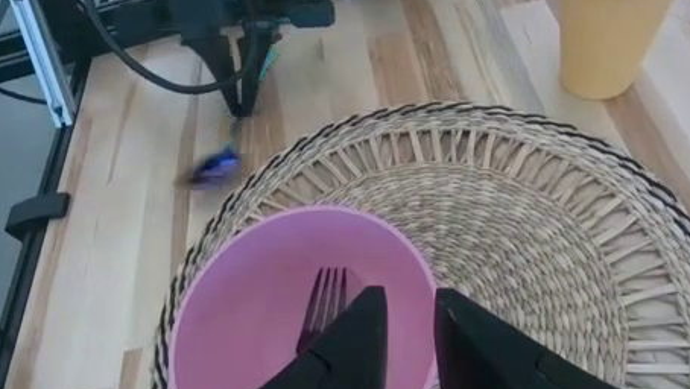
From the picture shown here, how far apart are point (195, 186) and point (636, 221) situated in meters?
0.35

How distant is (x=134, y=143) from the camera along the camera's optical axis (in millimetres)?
500

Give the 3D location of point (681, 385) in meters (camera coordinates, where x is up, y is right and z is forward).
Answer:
(-0.107, 0.190, 0.261)

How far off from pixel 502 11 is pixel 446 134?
0.16 meters

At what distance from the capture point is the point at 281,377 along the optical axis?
6.4 centimetres

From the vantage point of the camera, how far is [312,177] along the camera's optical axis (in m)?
0.41

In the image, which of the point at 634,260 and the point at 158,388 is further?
the point at 158,388

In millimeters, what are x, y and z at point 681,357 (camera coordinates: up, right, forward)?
(-94, 195, 268)

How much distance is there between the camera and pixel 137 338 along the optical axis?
1.215 feet

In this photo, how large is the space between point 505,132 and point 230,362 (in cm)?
26.7

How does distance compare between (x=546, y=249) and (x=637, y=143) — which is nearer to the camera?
(x=546, y=249)

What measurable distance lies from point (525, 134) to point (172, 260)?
0.990ft

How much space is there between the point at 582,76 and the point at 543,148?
0.07 metres

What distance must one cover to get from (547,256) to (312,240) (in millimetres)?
158

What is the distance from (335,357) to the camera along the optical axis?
0.07m

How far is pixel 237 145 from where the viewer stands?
18.21 inches

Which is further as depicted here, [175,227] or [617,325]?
[175,227]

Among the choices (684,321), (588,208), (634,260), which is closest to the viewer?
(684,321)

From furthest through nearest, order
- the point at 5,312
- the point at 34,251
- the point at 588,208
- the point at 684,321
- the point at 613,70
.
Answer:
1. the point at 34,251
2. the point at 5,312
3. the point at 613,70
4. the point at 588,208
5. the point at 684,321

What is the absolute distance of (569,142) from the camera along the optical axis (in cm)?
37.2

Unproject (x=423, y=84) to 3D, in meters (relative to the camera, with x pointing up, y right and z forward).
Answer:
(0.099, 0.071, 0.449)

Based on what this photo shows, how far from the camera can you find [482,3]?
49.2cm

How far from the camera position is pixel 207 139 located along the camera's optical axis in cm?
47.8
